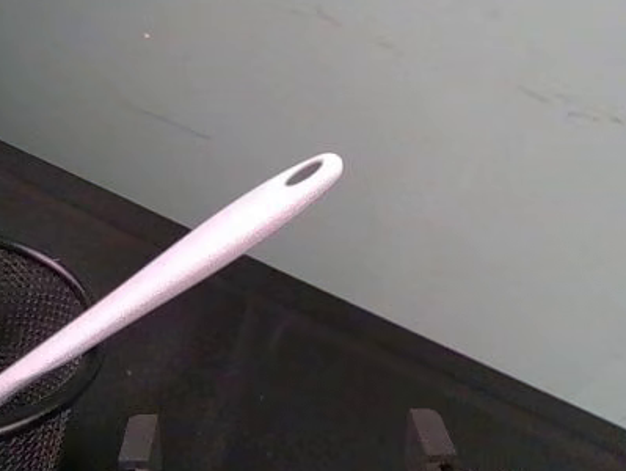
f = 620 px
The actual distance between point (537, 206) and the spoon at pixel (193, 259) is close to 0.607 m.
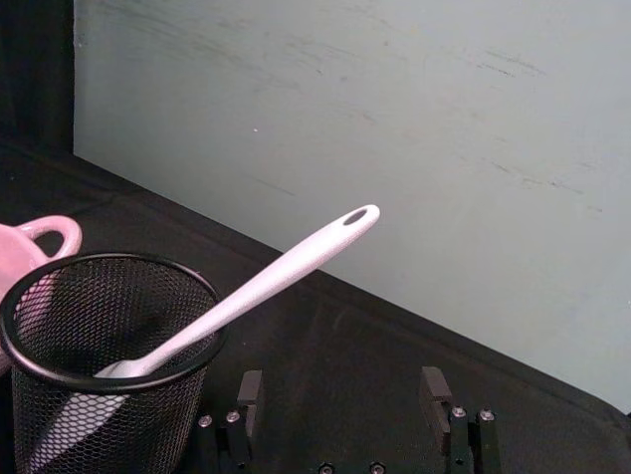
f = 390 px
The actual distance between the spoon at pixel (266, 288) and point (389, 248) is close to 0.593 m.
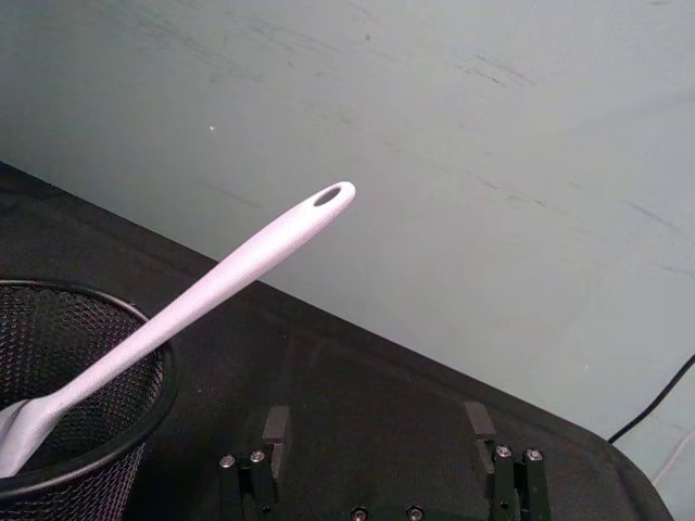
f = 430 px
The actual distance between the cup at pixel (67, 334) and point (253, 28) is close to 0.511 m.
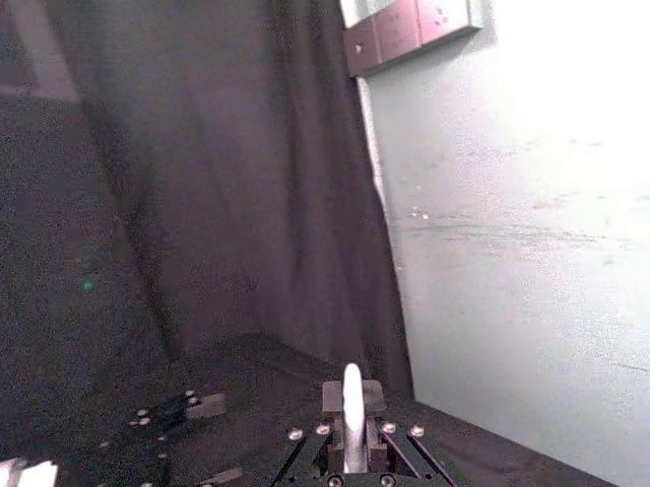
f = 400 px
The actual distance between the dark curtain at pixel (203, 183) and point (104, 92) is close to 0.217 m.
